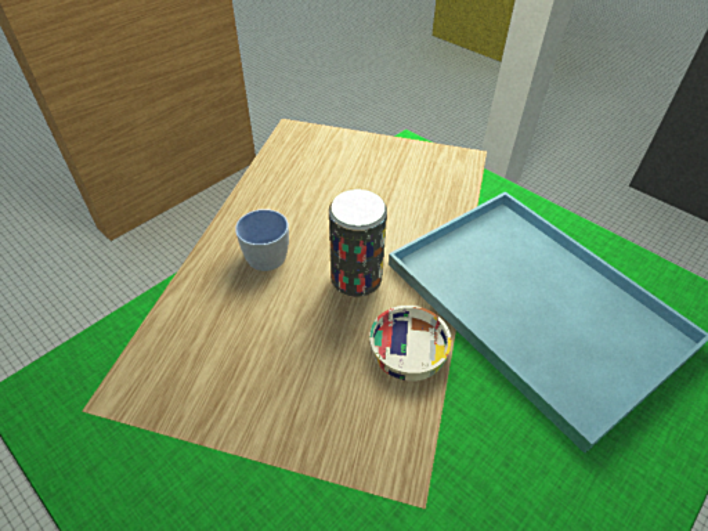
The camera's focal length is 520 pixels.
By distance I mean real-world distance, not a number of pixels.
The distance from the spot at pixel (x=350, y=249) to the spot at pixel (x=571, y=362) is 279 millimetres.
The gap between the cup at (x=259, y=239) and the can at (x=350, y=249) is 60 millimetres.
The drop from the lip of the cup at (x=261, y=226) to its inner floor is 48 millimetres.
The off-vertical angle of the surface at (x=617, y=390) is 90°.
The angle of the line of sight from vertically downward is 43°.
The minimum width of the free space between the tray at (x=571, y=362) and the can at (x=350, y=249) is 16 millimetres.
